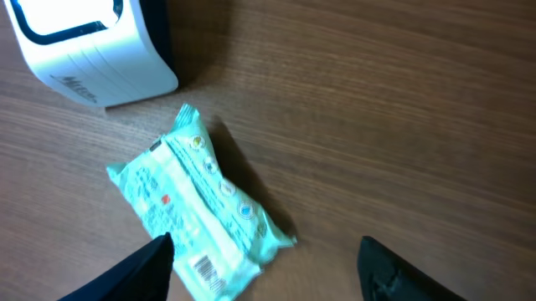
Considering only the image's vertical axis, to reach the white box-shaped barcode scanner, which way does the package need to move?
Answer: up
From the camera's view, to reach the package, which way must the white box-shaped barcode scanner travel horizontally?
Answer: right
